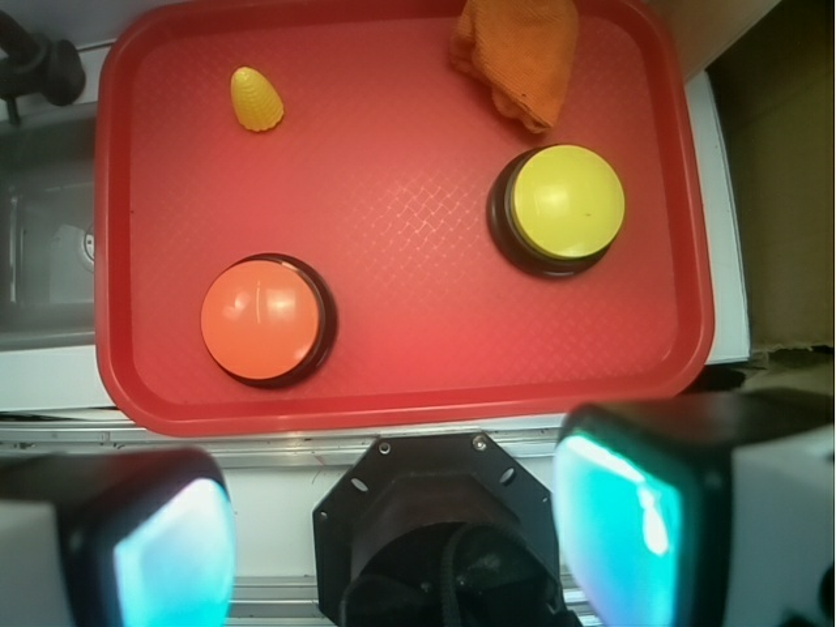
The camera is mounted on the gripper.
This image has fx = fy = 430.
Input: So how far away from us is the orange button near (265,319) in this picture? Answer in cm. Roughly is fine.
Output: 25
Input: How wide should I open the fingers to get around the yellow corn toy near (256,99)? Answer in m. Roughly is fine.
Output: 0.03
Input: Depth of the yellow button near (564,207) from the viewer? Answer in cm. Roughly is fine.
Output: 25
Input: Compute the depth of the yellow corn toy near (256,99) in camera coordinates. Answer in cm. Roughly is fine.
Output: 27
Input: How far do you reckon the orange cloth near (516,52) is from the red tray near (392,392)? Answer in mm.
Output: 230
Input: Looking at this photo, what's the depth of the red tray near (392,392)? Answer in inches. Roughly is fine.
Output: 11
